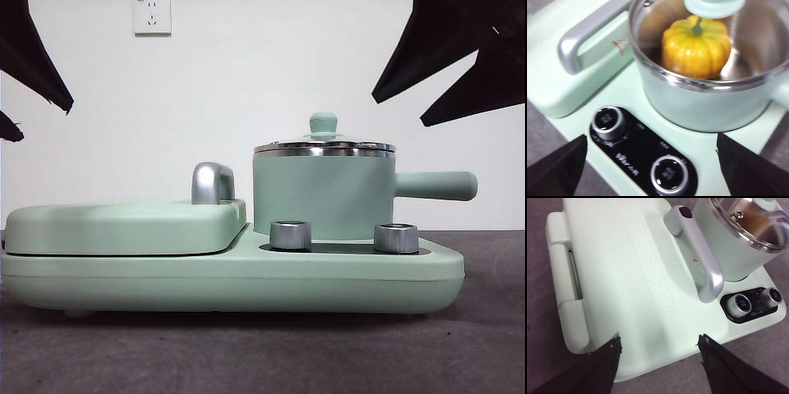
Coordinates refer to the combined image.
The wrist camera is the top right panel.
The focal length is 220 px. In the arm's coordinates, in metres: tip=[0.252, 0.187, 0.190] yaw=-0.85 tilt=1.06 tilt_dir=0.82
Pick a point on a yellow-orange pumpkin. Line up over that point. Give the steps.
Yellow-orange pumpkin: at (696, 47)
Spot straight below the gripper: (669, 188)
Gap right in the image ≈ 0.039 m
Gap up in the image ≈ 0.131 m
Image right, in the arm's axes = (cos(yaw), sin(yaw)) = (cos(-0.85), sin(-0.85)) = (0.660, -0.751)
Image up, in the arm's axes = (-sin(yaw), cos(yaw)) = (0.751, 0.660)
Move = gap right × image right + gap up × image up = 0.039 × (0.660, -0.751) + 0.131 × (0.751, 0.660) = (0.124, 0.057) m
New position = tip + move = (0.252, 0.187) + (0.124, 0.057) = (0.376, 0.244) m
Distance to move = √(0.124² + 0.057²) = 0.136 m
Lined up to begin with (within 0.02 m)? 0.136 ≥ 0.02, so no
